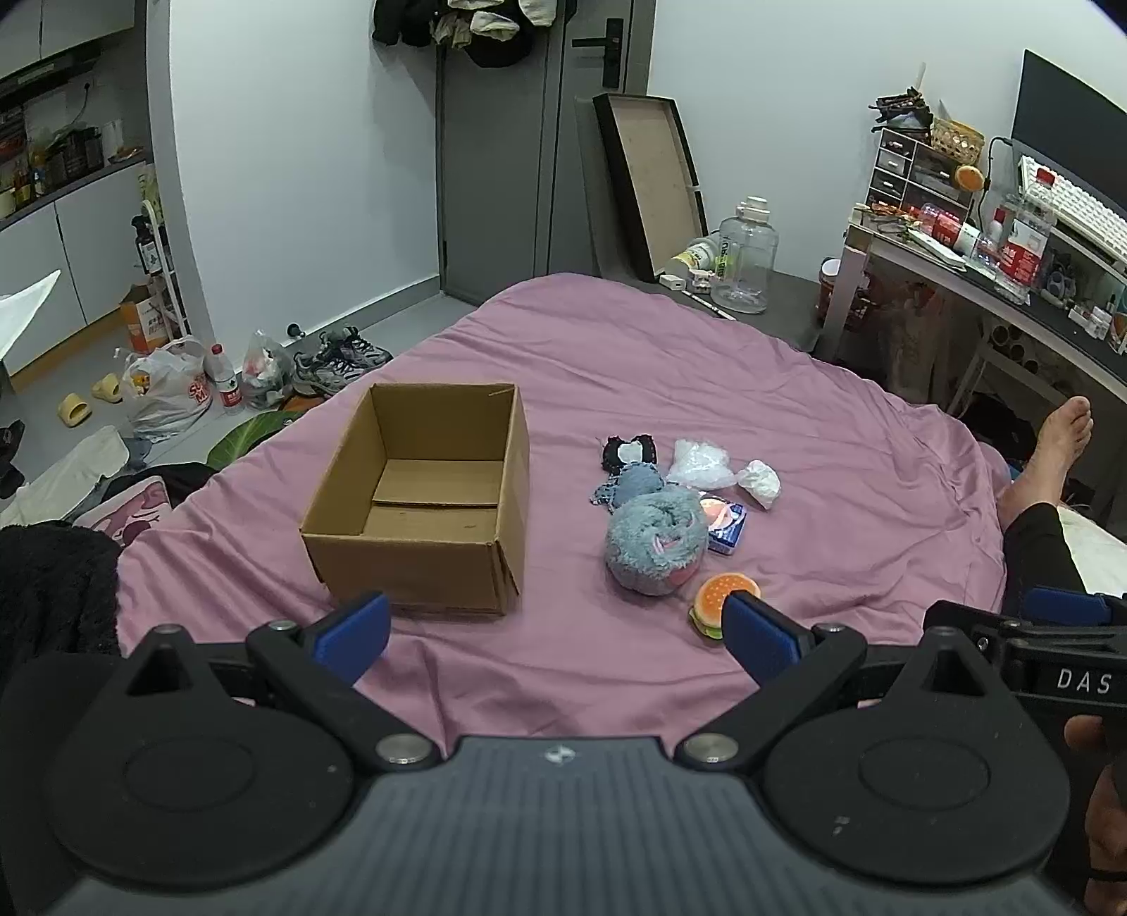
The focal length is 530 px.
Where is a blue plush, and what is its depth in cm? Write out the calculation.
Position in the image: (670, 516)
Opposite edges: (605, 559), (707, 528)
Size in pixels = sqrt((707 - 605)^2 + (559 - 528)^2) = 107 px
Physical size: about 8.4 cm
Distance from the camera = focal length * physical size / size in pixels = 530 * 8.4 / 107 = 41.6 cm
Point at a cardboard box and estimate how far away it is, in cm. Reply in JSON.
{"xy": [416, 513], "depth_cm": 49.4}
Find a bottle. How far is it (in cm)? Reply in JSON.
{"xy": [217, 363], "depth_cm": 121.4}
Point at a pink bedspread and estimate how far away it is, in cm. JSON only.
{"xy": [882, 523], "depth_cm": 50.1}
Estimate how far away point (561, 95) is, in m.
1.213
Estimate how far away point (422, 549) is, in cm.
35.2
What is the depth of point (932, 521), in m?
0.510
